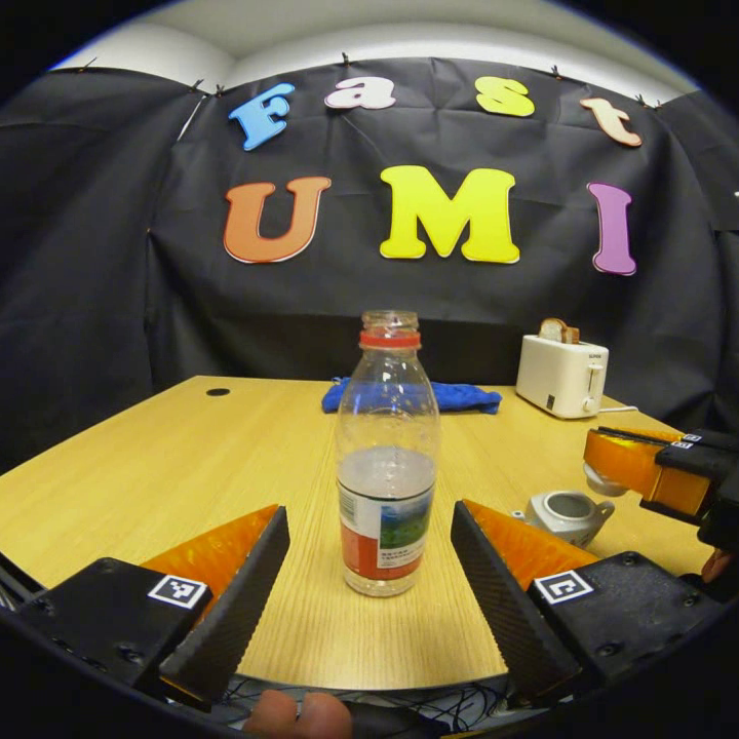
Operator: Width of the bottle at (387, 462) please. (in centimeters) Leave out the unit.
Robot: 5.4
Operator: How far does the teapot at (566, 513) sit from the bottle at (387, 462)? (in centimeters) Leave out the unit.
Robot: 16.2
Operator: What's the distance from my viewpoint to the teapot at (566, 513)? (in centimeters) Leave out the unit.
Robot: 19.9
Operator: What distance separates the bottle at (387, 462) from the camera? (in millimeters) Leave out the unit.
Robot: 158
